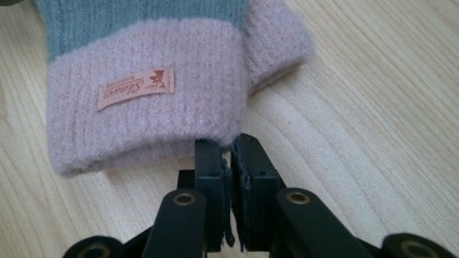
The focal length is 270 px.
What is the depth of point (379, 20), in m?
0.14
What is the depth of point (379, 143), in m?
0.13
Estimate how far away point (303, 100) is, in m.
0.13
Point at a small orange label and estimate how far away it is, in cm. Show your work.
Location: (150, 82)
Edges: (98, 96), (173, 78)
Span in the image = √((173 − 98)² + (96 − 78)²) = 77 px
Physical span ≈ 3.1 cm
Depth = focal length × physical span / span in the image = 270 × 3.1 / 77 = 10.9 cm
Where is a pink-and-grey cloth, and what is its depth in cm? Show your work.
Location: (165, 50)
Edges: (48, 81), (308, 58)
Span in the image = √((308 − 48)² + (81 − 58)²) = 261 px
Physical span ≈ 11.8 cm
Depth = focal length × physical span / span in the image = 270 × 11.8 / 261 = 12.2 cm
